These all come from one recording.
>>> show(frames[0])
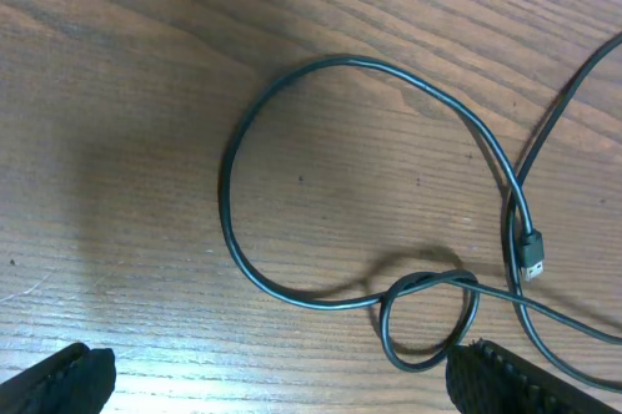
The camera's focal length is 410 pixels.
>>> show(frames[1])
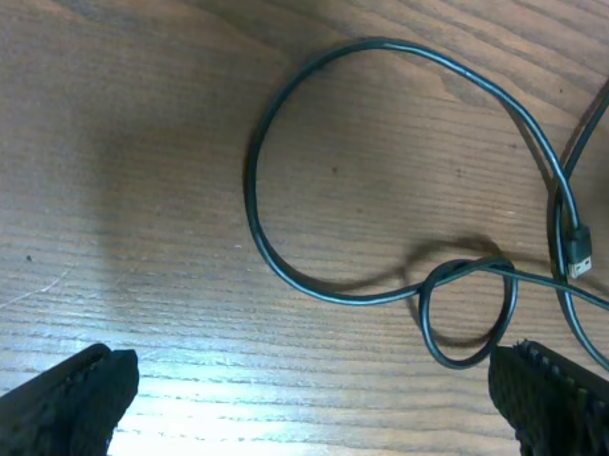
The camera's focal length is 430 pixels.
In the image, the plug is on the right.
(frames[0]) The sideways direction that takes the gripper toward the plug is right.
